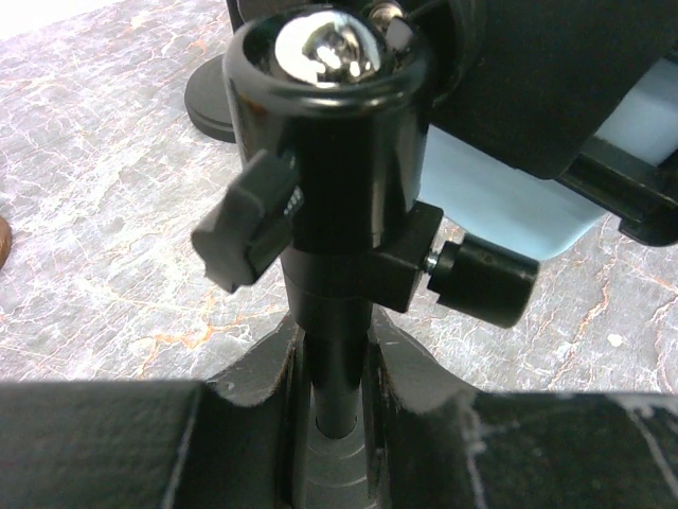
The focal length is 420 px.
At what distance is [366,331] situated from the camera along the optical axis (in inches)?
4.09

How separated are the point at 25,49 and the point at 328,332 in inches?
18.34

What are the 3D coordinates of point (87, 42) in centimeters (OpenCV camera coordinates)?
(-24.7, -20.5, 39.4)

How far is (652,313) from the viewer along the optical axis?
225mm

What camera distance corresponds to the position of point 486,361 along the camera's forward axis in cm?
20.9

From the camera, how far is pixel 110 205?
272 mm

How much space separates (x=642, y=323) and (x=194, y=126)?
323mm

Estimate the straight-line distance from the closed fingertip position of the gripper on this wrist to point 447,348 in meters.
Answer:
0.089

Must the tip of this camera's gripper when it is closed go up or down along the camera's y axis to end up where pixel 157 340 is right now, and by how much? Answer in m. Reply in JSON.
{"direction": "down", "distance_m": 0.026}

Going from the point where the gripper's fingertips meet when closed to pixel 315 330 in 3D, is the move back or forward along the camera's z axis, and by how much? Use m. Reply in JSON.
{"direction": "back", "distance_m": 0.053}

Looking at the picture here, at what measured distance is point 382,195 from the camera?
6.3 centimetres

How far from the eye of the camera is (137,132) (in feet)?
1.036

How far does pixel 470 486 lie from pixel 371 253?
0.041m

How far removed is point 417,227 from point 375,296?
0.016 meters

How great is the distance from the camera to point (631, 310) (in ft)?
0.741

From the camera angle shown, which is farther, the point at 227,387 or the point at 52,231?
the point at 52,231

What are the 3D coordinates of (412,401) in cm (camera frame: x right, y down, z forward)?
(1.0, 2.2, 6.4)

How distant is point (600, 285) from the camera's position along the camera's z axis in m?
0.235

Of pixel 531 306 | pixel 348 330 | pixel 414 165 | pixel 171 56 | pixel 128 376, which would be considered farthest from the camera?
pixel 171 56

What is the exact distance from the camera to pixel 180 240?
25.5 centimetres

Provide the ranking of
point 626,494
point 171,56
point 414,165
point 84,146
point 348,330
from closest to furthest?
point 626,494 < point 414,165 < point 348,330 < point 84,146 < point 171,56

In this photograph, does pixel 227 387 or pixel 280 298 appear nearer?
pixel 227 387

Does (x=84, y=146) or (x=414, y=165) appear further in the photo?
(x=84, y=146)

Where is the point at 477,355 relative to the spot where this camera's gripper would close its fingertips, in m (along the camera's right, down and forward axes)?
(0.069, 0.032, 0.062)

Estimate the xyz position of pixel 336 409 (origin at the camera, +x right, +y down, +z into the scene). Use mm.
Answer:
(-3, 47, 128)
